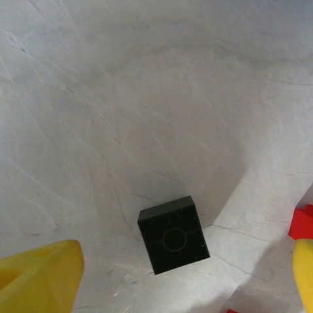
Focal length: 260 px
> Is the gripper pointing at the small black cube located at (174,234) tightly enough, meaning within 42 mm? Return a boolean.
True
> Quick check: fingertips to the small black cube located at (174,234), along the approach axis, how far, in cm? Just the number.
3.8
